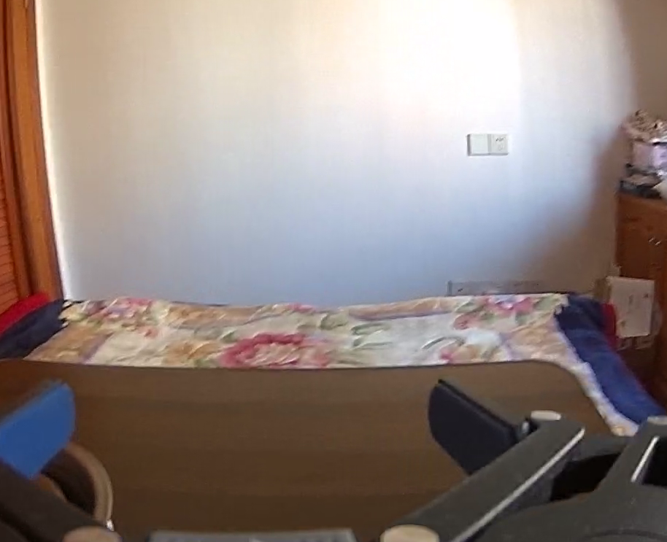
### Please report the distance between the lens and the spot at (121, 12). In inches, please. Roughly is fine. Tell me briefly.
From where the picture was taken, the spot at (121, 12) is about 82 in away.

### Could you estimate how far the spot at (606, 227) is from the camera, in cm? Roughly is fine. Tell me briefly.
Along the camera's viewing axis, the spot at (606, 227) is 214 cm out.

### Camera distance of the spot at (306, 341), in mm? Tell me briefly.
From the viewpoint of this photo, the spot at (306, 341) is 1334 mm away.

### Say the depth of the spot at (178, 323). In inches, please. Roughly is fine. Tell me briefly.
From where the picture was taken, the spot at (178, 323) is about 58 in away.

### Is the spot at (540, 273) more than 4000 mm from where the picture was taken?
No

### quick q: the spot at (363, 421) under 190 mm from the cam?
No

